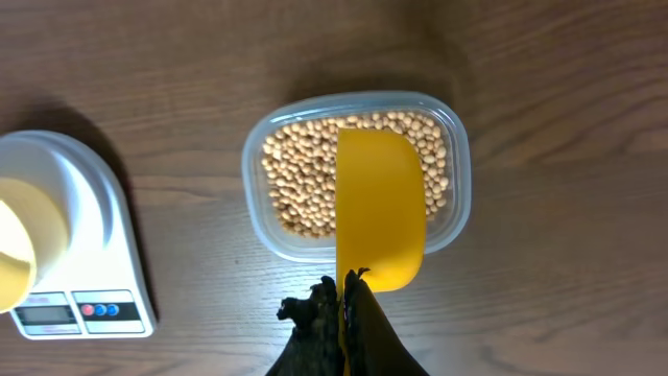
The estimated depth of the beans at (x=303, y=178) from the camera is 264 mm.
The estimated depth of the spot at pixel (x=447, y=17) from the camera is 277 mm.
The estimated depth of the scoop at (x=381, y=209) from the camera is 109 mm.
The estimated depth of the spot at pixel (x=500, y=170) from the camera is 300 mm.
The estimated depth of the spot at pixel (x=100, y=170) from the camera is 311 mm.
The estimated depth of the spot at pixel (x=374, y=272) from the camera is 107 mm.
